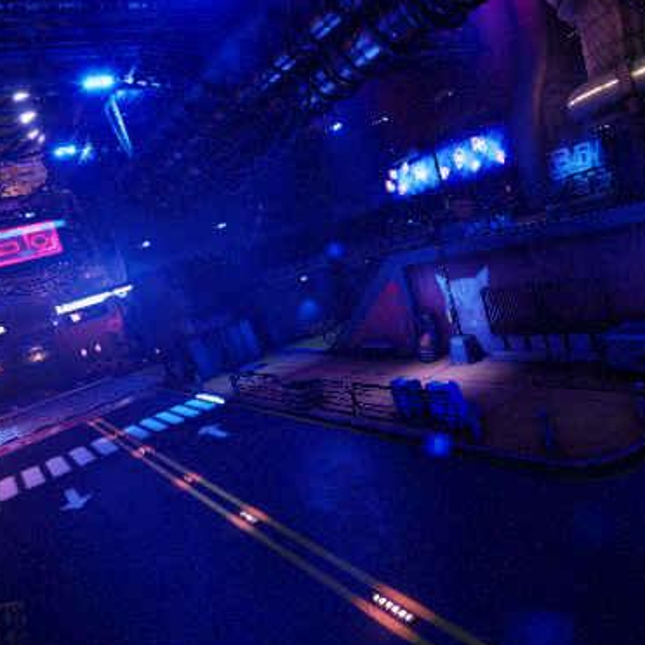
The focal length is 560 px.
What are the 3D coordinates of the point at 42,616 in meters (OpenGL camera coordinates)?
(-6.35, -6.78, -13.39)

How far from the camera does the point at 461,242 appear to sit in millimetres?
20438

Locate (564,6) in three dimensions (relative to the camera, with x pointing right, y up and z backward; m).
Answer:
(9.35, 12.14, -20.77)

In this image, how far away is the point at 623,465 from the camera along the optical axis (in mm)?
11202

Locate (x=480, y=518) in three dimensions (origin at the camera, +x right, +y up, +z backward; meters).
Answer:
(3.30, -4.06, -11.11)

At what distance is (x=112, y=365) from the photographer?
61086 millimetres

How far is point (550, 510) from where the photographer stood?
10570mm

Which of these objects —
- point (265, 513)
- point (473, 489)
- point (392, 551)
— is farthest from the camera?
point (265, 513)

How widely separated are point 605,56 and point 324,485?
1851 cm

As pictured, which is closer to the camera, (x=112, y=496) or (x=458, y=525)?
(x=458, y=525)

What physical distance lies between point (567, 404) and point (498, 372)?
4482 mm

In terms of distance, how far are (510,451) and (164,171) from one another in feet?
69.9

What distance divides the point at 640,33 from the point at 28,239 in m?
46.3

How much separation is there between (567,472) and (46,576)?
13.7 metres

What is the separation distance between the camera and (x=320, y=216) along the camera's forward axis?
132ft

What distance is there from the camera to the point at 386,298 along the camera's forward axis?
25.5 m

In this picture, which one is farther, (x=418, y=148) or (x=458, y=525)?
(x=418, y=148)

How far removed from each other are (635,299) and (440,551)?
10143 millimetres

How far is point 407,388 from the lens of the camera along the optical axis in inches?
645

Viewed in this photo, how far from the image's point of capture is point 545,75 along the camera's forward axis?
3127cm

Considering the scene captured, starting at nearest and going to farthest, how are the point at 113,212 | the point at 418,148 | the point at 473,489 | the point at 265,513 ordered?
the point at 473,489, the point at 265,513, the point at 113,212, the point at 418,148

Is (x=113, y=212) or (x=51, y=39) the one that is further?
(x=113, y=212)

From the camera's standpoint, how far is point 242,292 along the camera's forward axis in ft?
127
